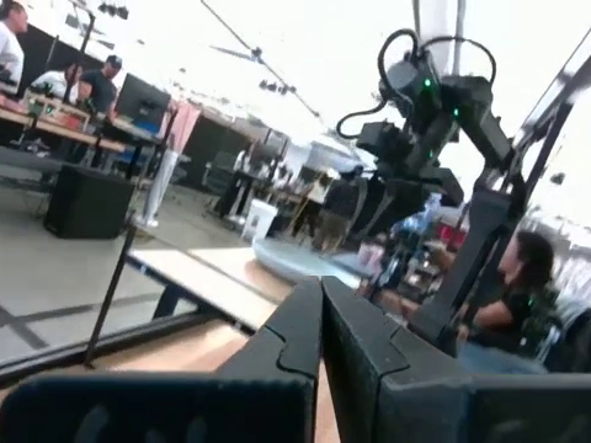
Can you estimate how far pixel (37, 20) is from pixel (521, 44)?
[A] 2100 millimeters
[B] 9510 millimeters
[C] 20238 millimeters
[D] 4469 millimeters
[D]
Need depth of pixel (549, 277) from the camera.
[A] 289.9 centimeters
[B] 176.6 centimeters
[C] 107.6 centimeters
[B]
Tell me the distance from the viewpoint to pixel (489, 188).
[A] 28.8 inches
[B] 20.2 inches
[A]
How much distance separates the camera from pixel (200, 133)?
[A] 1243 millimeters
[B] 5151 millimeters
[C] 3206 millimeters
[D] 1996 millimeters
[B]
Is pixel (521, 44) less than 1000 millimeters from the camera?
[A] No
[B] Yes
[A]
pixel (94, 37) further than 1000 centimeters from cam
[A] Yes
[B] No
[B]
